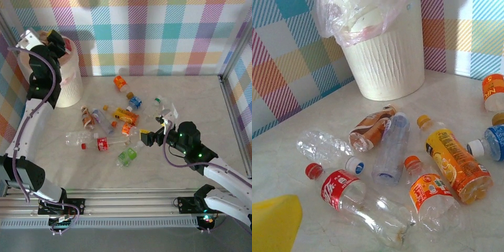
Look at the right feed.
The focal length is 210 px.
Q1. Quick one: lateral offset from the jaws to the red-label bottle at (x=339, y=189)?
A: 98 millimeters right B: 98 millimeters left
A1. B: 98 millimeters left

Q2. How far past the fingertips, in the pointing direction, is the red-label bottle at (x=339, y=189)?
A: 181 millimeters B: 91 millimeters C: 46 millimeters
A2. A: 181 millimeters

